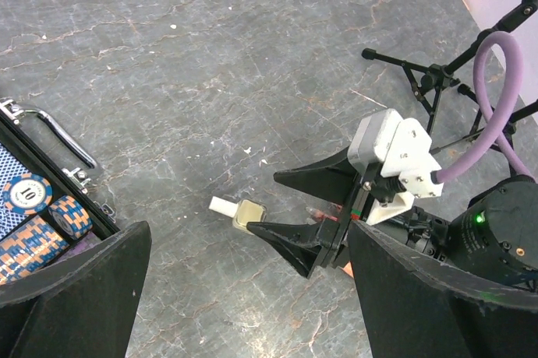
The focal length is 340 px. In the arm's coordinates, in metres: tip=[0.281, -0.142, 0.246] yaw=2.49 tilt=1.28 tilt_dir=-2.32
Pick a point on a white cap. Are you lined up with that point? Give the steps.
White cap: pixel (222, 206)
Where the gripper would land if it went straight down: (189, 284)
Gap right in the picture ≈ 0.031 m
Gap up in the picture ≈ 0.084 m
Picture right, in the arm's axes = (cos(yaw), sin(yaw)) = (cos(2.49), sin(2.49)) = (-0.795, 0.606)
Picture up, in the arm's axes = (-sin(yaw), cos(yaw)) = (-0.606, -0.795)
Move = gap right × picture right + gap up × picture up = 0.031 × (-0.795, 0.606) + 0.084 × (-0.606, -0.795) = (-0.076, -0.048) m
Goal = tip + move = (0.281, -0.142) + (-0.076, -0.048) = (0.205, -0.190) m
Distance to move = √((-0.076)² + (-0.048)²) = 0.090 m
Lined up (within 0.02 m)? 0.090 ≥ 0.02, so no
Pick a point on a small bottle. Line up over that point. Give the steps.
Small bottle: pixel (247, 212)
Where the gripper would land if it went straight down: (189, 284)
Gap right in the picture ≈ 0.058 m
Gap up in the picture ≈ 0.078 m
Picture right, in the arm's axes = (cos(yaw), sin(yaw)) = (cos(2.49), sin(2.49)) = (-0.795, 0.606)
Picture up, in the arm's axes = (-sin(yaw), cos(yaw)) = (-0.606, -0.795)
Move = gap right × picture right + gap up × picture up = 0.058 × (-0.795, 0.606) + 0.078 × (-0.606, -0.795) = (-0.093, -0.027) m
Goal = tip + move = (0.281, -0.142) + (-0.093, -0.027) = (0.188, -0.169) m
Distance to move = √((-0.093)² + (-0.027)²) = 0.097 m
Lined up already (within 0.02 m)? 0.097 ≥ 0.02, so no
